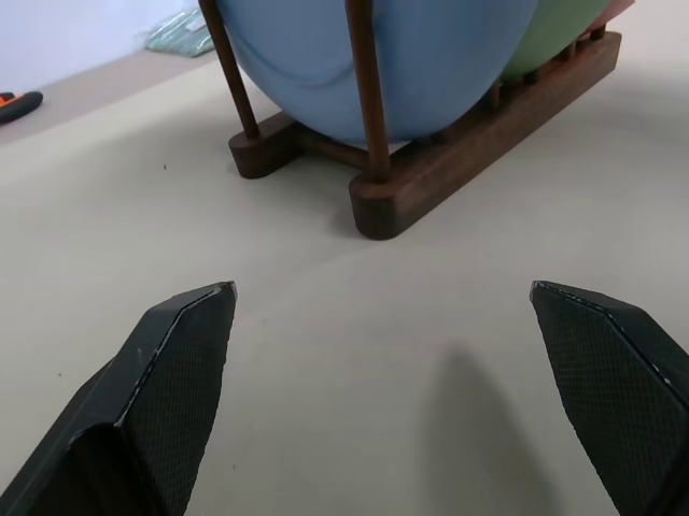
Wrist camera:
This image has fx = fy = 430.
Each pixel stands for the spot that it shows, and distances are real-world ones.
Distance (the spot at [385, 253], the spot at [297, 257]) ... 0.035 meters.
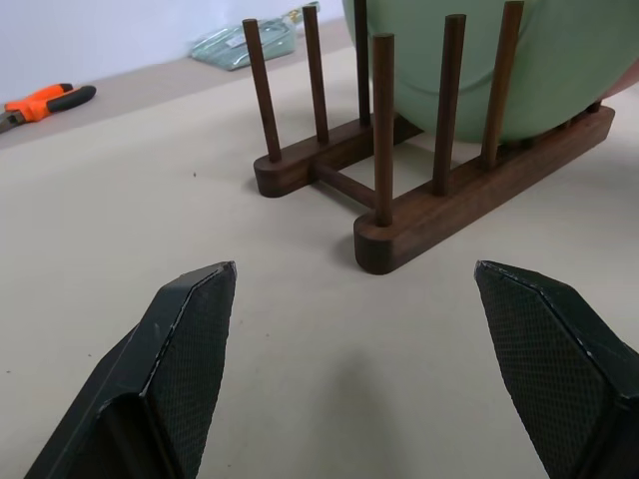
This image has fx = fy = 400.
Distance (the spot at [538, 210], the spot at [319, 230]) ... 0.114 meters.
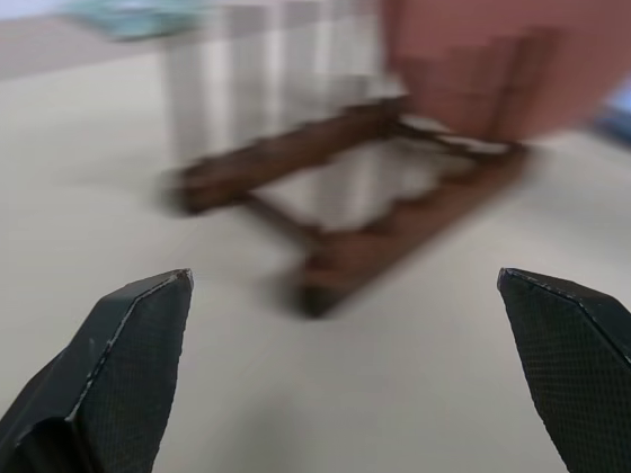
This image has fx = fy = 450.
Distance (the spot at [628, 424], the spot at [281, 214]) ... 0.191 meters.
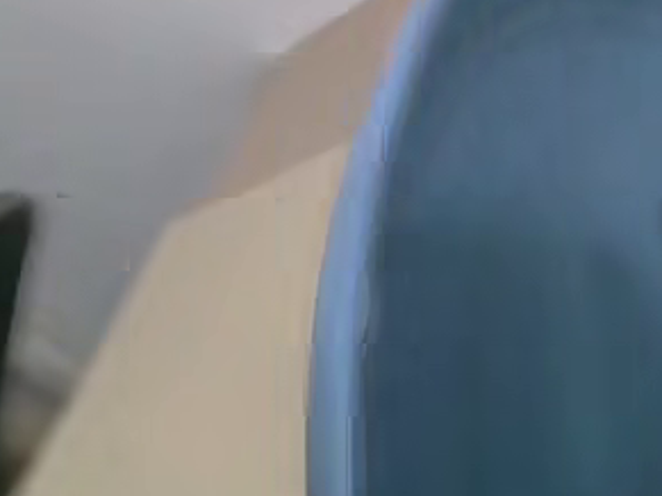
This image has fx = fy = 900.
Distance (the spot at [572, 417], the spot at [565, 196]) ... 0.032 meters.
